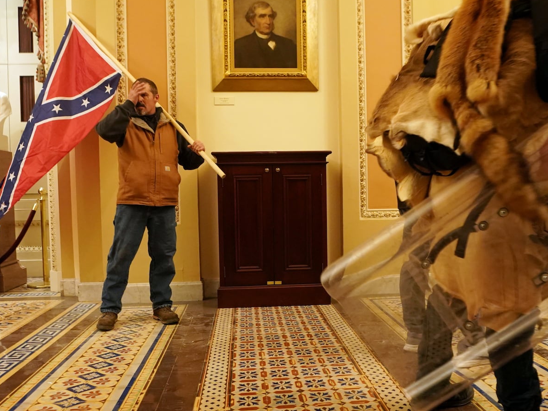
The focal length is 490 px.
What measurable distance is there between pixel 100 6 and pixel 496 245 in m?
3.81

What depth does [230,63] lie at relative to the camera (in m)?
4.20

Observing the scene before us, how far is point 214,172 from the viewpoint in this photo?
416 centimetres

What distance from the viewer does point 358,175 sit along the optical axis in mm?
4096

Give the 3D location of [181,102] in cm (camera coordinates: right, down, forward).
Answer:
(-75, -84, 399)

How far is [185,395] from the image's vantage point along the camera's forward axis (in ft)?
6.33

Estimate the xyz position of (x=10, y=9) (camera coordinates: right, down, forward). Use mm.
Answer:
(-2989, -2234, 5658)

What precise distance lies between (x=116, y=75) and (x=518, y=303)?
10.9ft

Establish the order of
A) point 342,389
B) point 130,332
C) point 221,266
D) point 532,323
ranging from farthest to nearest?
point 221,266
point 130,332
point 342,389
point 532,323

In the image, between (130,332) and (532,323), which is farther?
(130,332)

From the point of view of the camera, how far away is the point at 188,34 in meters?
4.00

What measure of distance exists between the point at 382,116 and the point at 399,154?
0.42 feet

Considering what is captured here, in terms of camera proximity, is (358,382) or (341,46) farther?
(341,46)

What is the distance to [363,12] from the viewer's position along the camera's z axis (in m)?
4.07

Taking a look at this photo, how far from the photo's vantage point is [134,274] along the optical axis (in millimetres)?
3928

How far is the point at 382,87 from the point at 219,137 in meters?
1.46

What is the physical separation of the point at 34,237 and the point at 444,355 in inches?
211

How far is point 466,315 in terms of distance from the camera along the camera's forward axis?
3.82 ft

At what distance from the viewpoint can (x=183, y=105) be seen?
400 centimetres

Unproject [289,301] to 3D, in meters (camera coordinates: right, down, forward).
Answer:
(0.12, 0.74, 3.70)

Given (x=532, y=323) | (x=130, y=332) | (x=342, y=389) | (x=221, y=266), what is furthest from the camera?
(x=221, y=266)

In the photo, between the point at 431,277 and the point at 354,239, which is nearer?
the point at 431,277

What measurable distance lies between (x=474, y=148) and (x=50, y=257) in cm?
469
